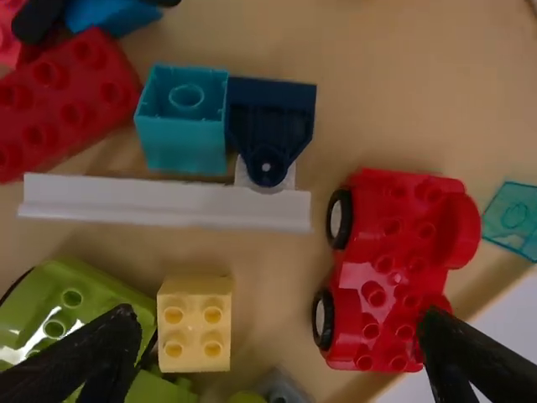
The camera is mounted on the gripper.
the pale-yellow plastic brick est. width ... 1.2 inches
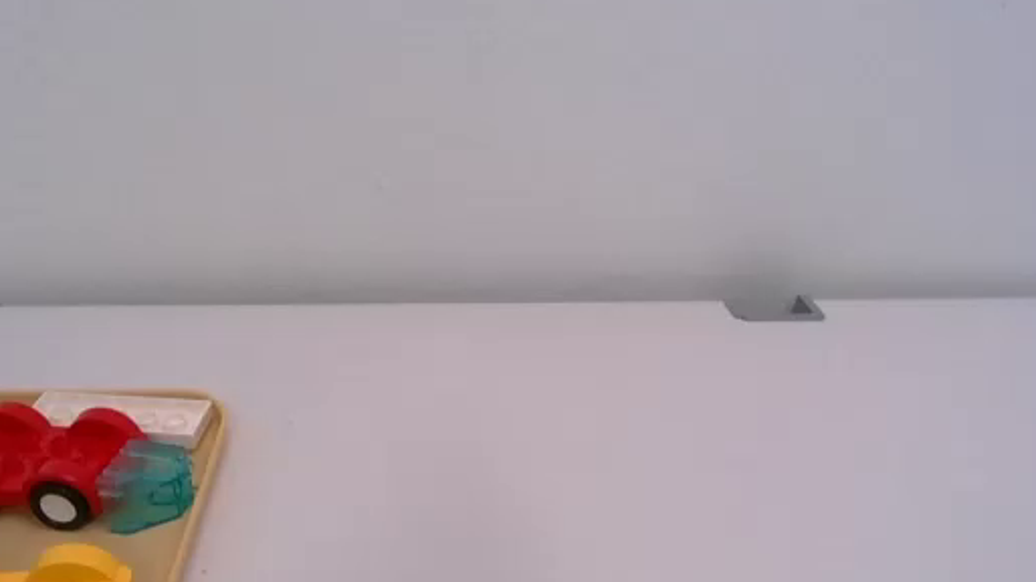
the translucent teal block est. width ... 1.5 inches
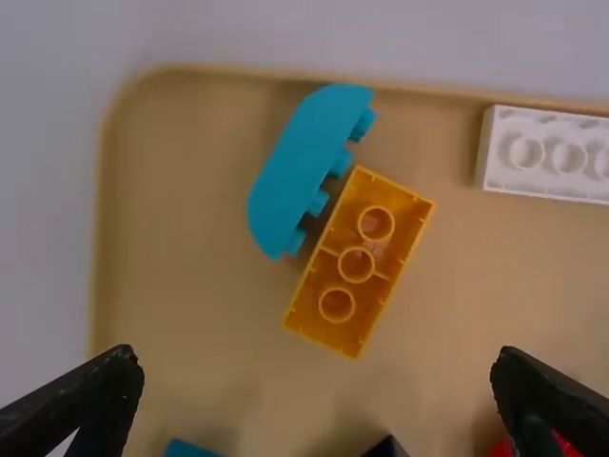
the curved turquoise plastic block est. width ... 0.8 inches
